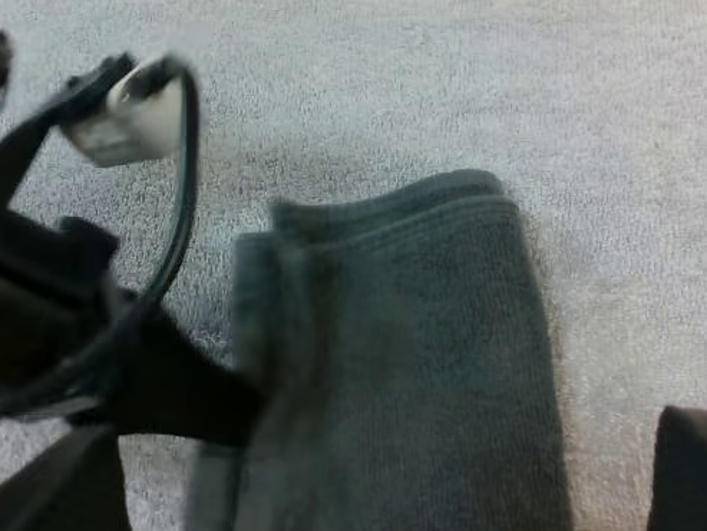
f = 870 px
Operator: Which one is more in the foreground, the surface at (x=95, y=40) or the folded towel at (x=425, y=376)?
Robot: folded towel at (x=425, y=376)
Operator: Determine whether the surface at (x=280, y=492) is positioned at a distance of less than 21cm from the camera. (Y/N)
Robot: N
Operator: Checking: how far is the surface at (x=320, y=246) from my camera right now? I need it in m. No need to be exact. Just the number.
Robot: 0.39
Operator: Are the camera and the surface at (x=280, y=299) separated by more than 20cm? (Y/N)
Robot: Y
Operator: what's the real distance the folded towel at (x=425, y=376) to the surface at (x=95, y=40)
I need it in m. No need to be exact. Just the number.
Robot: 0.27
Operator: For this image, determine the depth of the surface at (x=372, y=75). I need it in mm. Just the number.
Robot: 428
